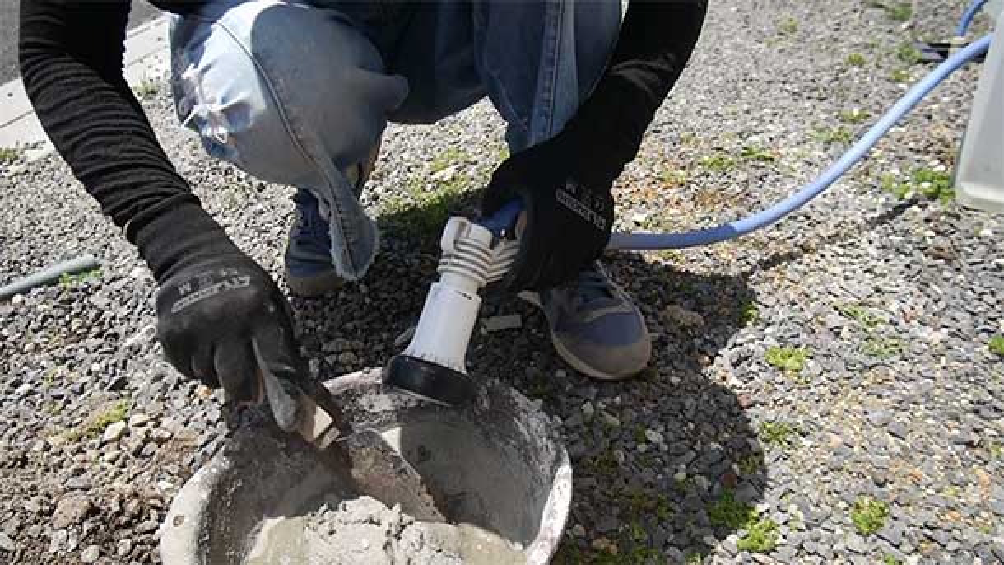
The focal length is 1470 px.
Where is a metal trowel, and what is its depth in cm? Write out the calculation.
Pixel: (359, 453)
Opposite edges: (259, 364), (445, 521)
Apparent size = sqrt((445 - 259)**2 + (521 - 364)**2) = 243 px
Real size ~ 25.0 cm
Depth = focal length * real size / apparent size = 1470 * 25.0 / 243 = 151.2 cm
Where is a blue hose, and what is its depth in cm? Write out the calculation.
Pixel: (822, 180)
Opposite edges: (608, 246), (990, 42)
Apparent size = sqrt((990 - 608)**2 + (246 - 42)**2) = 433 px
Real size ~ 56.8 cm
Depth = focal length * real size / apparent size = 1470 * 56.8 / 433 = 192.8 cm
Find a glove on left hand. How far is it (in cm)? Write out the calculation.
Pixel: (553, 211)
Opposite edges: (552, 139), (555, 285)
Apparent size = sqrt((555 - 552)**2 + (285 - 139)**2) = 146 px
Real size ~ 14.3 cm
Depth = focal length * real size / apparent size = 1470 * 14.3 / 146 = 144.0 cm
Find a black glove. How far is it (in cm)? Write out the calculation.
Pixel: (232, 333)
Opposite edges: (178, 270), (297, 422)
Apparent size = sqrt((297 - 178)**2 + (422 - 270)**2) = 193 px
Real size ~ 17.4 cm
Depth = focal length * real size / apparent size = 1470 * 17.4 / 193 = 132.5 cm
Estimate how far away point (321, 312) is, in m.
1.821
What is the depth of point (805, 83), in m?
2.307
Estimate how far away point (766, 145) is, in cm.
211.6
